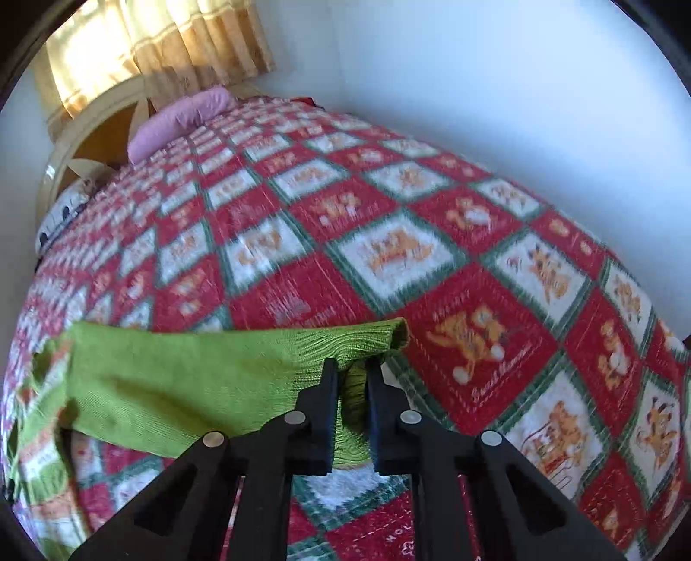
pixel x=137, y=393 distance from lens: 15.9 centimetres
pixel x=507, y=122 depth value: 71.8 centimetres
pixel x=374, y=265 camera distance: 21.6 centimetres
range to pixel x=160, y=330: 22.2 centimetres
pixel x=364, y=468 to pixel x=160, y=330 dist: 23.2 centimetres
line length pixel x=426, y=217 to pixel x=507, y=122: 93.2 centimetres
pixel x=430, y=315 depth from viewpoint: 17.8 centimetres
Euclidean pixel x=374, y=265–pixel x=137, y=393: 23.2 centimetres
